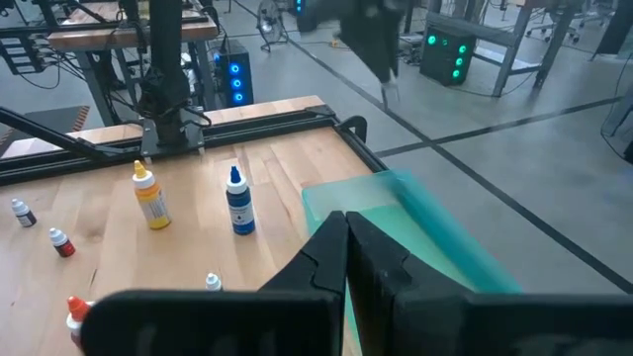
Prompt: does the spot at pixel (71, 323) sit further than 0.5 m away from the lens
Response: No

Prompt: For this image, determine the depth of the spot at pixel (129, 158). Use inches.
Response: 26.0 in

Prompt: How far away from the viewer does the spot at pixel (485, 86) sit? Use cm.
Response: 345.4 cm

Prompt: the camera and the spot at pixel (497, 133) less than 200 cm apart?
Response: No

